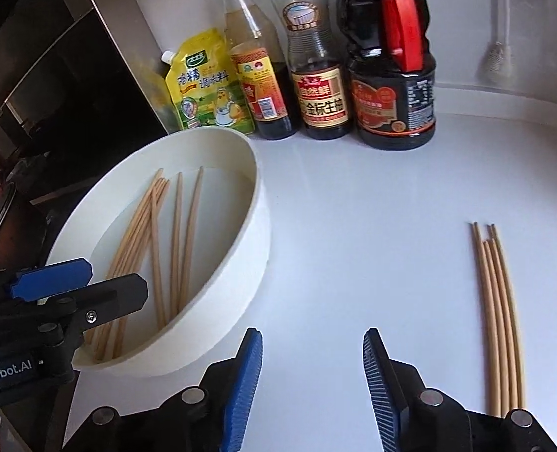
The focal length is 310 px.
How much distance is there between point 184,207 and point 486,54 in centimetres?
42.8

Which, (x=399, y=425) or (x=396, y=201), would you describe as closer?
(x=399, y=425)

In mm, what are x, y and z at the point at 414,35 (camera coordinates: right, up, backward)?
(118, 185, -226)

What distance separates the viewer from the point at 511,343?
6.51 inches

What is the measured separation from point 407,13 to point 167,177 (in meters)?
0.34

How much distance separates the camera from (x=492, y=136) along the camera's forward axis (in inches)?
12.29

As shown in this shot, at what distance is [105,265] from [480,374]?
1.322 ft

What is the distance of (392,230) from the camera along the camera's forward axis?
0.27 metres

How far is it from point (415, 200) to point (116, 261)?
1.081 ft

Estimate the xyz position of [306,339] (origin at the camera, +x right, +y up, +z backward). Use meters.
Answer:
(0.022, -0.089, -0.229)

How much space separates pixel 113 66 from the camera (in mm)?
351

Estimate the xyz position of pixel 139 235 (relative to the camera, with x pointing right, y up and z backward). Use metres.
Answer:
(-0.163, -0.007, -0.334)

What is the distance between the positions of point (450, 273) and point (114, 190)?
0.41m

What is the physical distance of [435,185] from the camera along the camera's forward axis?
28.8 cm

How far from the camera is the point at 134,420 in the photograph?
68mm

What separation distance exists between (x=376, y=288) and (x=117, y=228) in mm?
331

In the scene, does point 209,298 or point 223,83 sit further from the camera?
point 223,83

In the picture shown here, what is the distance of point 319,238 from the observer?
0.29 m

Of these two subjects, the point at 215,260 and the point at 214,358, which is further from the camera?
the point at 215,260

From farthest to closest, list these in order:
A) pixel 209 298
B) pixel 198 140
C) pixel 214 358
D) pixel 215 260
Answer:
pixel 198 140
pixel 215 260
pixel 214 358
pixel 209 298

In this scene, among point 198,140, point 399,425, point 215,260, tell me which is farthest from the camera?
point 198,140

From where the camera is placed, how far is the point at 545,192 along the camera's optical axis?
0.24 meters

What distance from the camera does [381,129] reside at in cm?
32.3
